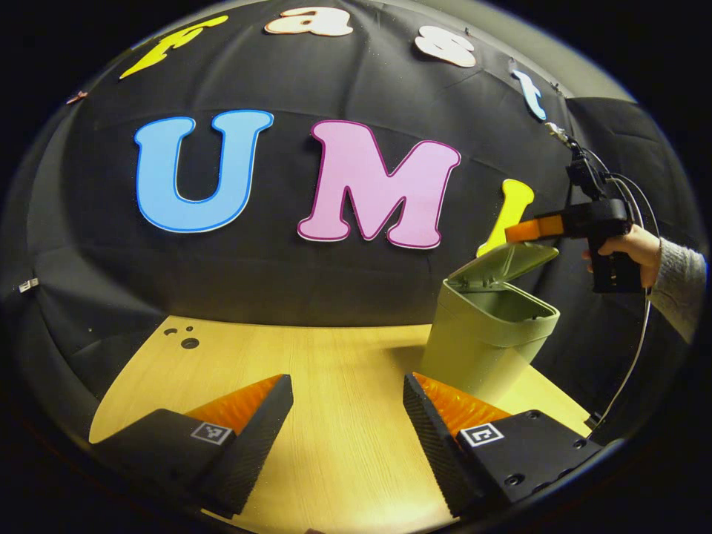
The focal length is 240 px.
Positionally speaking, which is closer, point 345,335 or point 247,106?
point 247,106

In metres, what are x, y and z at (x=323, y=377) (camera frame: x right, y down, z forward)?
(-0.071, 0.281, 0.479)

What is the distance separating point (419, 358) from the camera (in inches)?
22.97

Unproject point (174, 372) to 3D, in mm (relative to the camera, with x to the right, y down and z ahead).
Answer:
(-408, 269, 370)

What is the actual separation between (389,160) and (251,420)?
0.528 m

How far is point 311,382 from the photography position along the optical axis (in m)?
0.457

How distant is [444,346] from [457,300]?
0.113m

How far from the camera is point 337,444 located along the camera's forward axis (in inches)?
11.88

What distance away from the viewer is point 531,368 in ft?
1.738

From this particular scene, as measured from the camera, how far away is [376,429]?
348 millimetres

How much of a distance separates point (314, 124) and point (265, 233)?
11.17 inches

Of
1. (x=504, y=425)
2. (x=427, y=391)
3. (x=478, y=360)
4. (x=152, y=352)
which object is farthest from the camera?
(x=152, y=352)

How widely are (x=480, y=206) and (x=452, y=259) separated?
0.183 m

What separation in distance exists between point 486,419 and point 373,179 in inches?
19.54

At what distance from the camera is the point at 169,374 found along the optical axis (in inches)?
14.01

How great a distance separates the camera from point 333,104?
1.261ft

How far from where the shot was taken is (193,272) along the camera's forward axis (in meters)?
0.476

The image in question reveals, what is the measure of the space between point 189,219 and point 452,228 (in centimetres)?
61.5

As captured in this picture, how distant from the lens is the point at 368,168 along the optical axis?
463 mm

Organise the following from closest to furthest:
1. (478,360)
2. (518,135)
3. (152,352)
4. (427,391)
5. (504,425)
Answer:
1. (504,425)
2. (427,391)
3. (478,360)
4. (152,352)
5. (518,135)

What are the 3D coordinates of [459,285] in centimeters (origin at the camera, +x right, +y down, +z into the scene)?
(21.2, 4.1, 45.5)

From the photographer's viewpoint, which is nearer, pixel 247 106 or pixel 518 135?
pixel 247 106
